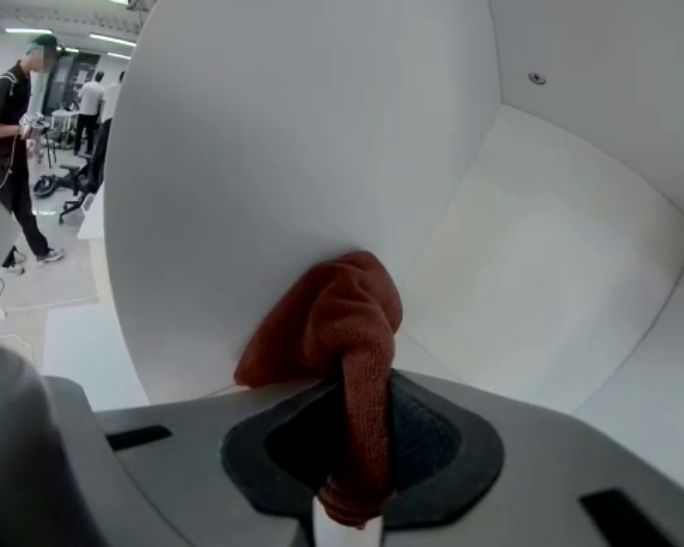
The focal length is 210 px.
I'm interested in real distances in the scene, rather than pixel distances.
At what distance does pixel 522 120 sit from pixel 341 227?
21.5 cm

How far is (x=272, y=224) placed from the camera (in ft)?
0.269

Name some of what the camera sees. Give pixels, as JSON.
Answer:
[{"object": "red cloth", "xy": [337, 315]}]

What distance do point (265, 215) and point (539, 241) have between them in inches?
8.79

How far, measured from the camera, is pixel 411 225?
16.7 cm

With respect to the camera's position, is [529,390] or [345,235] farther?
[529,390]

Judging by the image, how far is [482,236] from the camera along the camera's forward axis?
0.182 meters

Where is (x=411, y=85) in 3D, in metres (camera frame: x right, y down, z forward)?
(0.030, -0.088, 0.075)

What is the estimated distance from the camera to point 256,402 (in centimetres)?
7.2

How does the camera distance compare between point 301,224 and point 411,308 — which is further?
point 411,308

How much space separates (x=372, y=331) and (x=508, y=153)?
0.210 metres

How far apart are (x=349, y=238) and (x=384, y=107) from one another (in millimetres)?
70

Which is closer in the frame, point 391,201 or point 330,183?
point 330,183

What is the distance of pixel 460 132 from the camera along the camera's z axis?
0.417ft

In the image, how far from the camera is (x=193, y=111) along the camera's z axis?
4.1 cm

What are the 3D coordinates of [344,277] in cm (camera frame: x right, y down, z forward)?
(0.1, 0.2, 11.9)

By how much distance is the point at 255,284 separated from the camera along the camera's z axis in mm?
96

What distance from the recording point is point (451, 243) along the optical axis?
202mm
